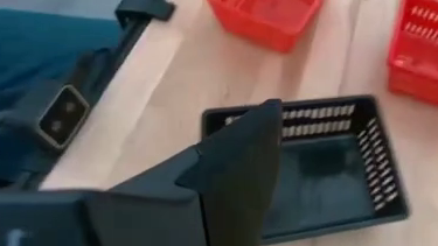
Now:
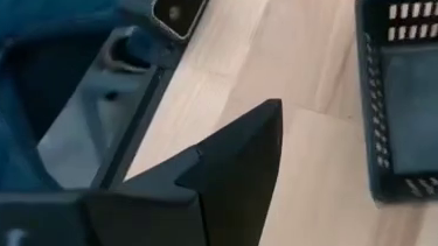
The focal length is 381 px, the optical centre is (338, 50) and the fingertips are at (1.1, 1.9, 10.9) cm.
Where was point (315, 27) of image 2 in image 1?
[177, 134]
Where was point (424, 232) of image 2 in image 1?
out of view
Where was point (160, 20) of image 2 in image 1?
[44, 132]
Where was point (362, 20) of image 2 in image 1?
[205, 129]
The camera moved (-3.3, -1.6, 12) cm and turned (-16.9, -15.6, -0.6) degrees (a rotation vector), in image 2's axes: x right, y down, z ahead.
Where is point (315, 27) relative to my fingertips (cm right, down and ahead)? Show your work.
Match in image 1: (177, 134)
Lens distortion: small, but there's too little parallax to triangulate reliably
Depth by eye ≈ 26.5 cm
Right of the camera = (x − centre x) × depth / focal length = (315 − 338) × 26.5 / 381 = -1.6 cm
Down from the camera = (y − centre y) × depth / focal length = (27 − 50) × 26.5 / 381 = -1.6 cm
From the fingertips = (right, down, depth) − fingertips = (-1.6, -1.6, 26.5) − (1.1, 1.9, 10.9) = (-2.7, -3.5, 15.6) cm
Would closing now pinch that exact spot? no
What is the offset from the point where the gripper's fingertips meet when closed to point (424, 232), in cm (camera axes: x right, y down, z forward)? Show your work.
Match in image 1: out of view, so can't triangulate
Depth by eye ≈ 21.4 cm
Right of the camera = (x − centre x) × depth / focal length = (424 − 338) × 21.4 / 381 = 4.8 cm
Down from the camera = (y − centre y) × depth / focal length = (232 − 50) × 21.4 / 381 = 10.2 cm
From the fingertips = (right, down, depth) − fingertips = (4.8, 10.2, 21.4) − (1.1, 1.9, 10.9) = (3.7, 8.3, 10.5) cm
Would closing now pinch that exact spot? no
